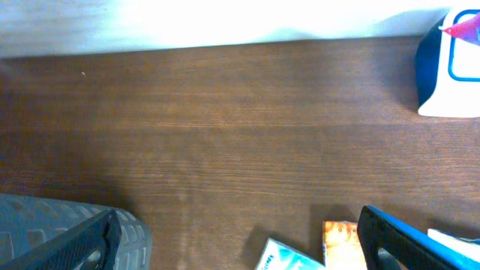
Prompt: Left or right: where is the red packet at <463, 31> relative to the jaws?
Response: Right, that's it.

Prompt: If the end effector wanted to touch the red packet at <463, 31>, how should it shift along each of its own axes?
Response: Move 271 mm right, 57 mm up and 249 mm forward.

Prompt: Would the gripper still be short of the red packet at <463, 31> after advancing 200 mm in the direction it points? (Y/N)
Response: Y.

